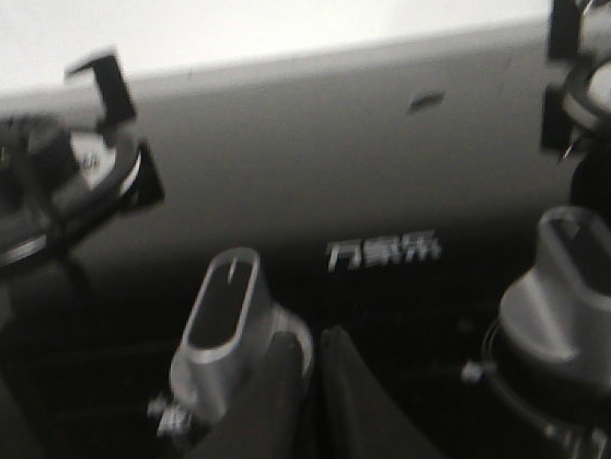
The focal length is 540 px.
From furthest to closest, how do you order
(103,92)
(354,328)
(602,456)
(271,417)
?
(103,92)
(354,328)
(602,456)
(271,417)

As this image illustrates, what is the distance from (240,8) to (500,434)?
1.543 feet

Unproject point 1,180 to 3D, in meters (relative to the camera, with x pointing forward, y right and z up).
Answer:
(0.254, -0.141, 0.023)

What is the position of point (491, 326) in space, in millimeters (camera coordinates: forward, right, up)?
(184, 63, -33)

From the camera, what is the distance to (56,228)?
10.14 inches

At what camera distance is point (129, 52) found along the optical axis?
0.533 meters

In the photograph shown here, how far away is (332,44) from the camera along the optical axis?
54.1 cm

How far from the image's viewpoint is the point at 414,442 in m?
0.076

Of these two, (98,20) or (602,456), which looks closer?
(602,456)

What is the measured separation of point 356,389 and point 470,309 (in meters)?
0.115

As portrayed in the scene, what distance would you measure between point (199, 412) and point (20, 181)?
0.175m

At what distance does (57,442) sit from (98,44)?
0.454 m

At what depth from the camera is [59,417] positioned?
173 millimetres

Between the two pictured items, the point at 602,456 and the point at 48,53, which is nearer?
the point at 602,456

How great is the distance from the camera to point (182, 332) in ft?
0.658

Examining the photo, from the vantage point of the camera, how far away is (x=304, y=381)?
0.145 metres

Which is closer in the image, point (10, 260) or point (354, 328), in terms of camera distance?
point (354, 328)

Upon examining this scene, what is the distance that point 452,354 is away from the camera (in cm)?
17.6

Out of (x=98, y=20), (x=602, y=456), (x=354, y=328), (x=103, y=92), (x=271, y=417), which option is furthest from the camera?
(x=98, y=20)

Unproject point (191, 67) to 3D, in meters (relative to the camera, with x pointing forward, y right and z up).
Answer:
(0.543, -0.115, 0.163)

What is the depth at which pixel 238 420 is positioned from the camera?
0.078 meters

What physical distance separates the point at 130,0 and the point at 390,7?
247mm

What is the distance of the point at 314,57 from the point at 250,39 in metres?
0.074
